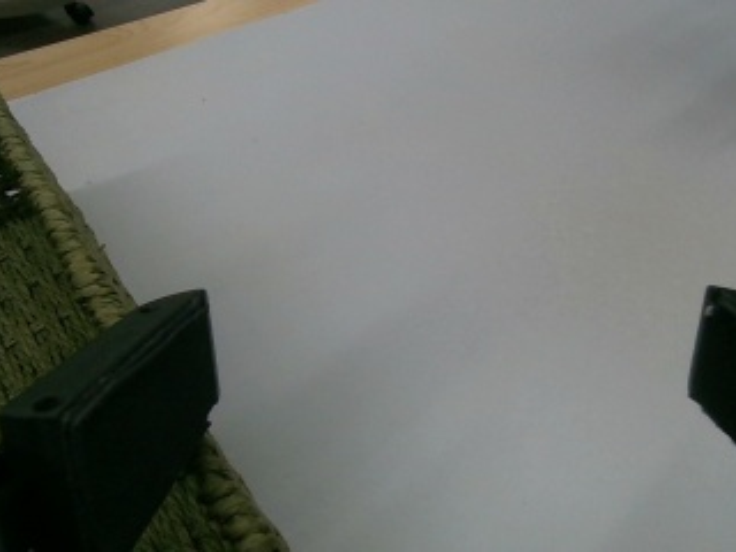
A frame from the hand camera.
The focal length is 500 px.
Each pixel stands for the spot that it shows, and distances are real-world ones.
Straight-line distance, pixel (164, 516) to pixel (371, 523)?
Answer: Just about 7.8 cm.
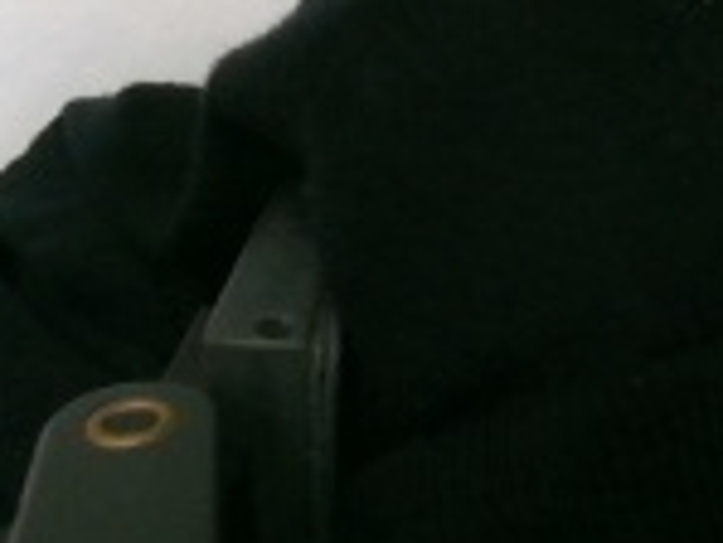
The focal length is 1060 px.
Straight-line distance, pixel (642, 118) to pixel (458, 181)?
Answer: Just about 1.6 cm.
